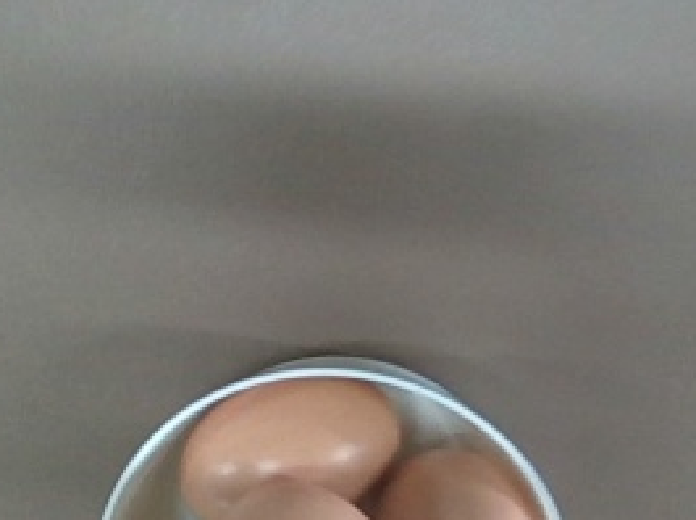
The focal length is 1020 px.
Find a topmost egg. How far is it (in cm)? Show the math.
Pixel: (329, 434)
Edge pixels: (182, 466), (396, 425)
Size in pixels = sqrt((396 - 182)**2 + (466 - 425)**2) = 218 px
True size ~ 5.5 cm
Depth = focal length * true size / size in pixels = 1020 * 5.5 / 218 = 25.7 cm
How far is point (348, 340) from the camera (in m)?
0.283
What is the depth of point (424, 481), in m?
0.258
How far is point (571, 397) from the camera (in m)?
0.288
